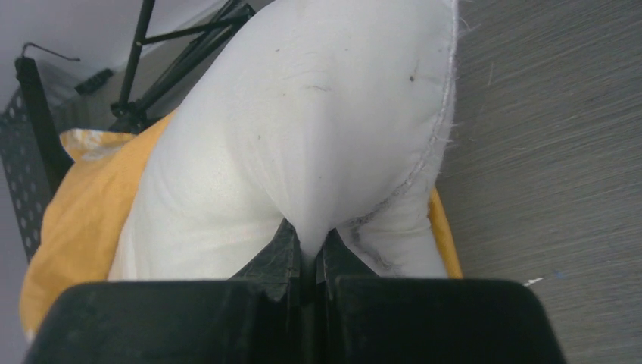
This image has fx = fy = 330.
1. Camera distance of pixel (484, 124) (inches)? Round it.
15 inches
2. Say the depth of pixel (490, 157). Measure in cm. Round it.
37 centimetres
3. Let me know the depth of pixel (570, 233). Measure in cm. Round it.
33 centimetres
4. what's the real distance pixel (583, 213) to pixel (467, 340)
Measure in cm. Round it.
39 centimetres
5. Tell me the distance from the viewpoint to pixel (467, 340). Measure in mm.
31 millimetres
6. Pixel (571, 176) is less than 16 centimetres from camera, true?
no
